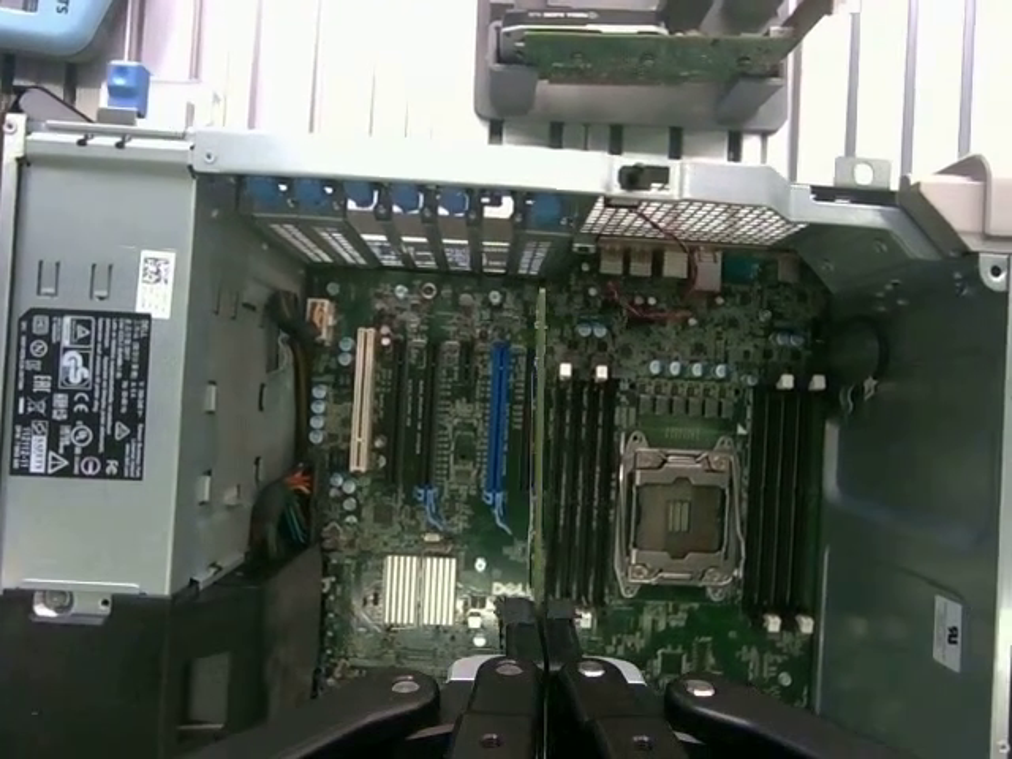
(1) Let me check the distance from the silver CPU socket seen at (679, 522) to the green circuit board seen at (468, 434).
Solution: 14.3 cm
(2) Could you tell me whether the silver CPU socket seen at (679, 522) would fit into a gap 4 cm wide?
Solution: no
